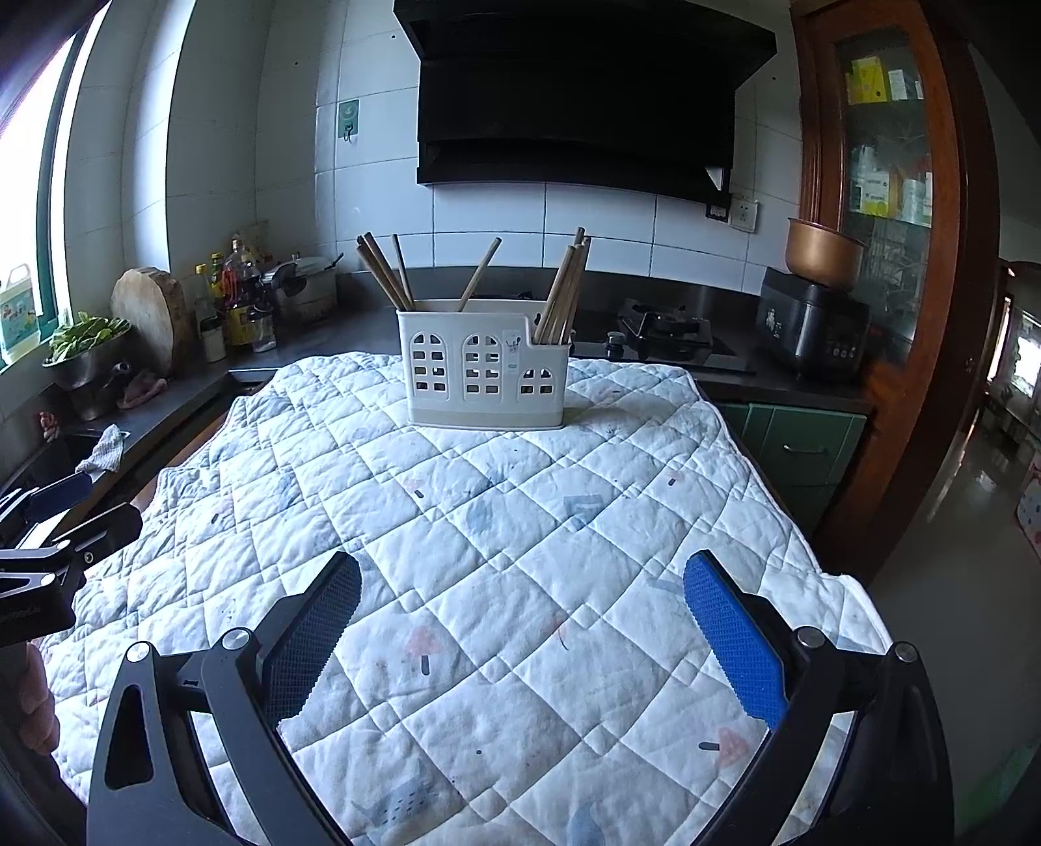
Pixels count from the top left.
How wide must the gripper open to fit around the white plastic utensil holder at pixel (475,371)?
A: 10.5 cm B: 18.8 cm C: 3.2 cm D: 5.8 cm
-> B
Report the depth value at the white plastic utensil holder at pixel (475,371).
A: 15.1 cm B: 77.3 cm C: 26.1 cm D: 44.9 cm
-> D
Estimate how far from the lens the quilted white cloth at pixel (522,679) is.
A: 42.5 cm B: 21.9 cm C: 82.7 cm D: 160.7 cm
-> B
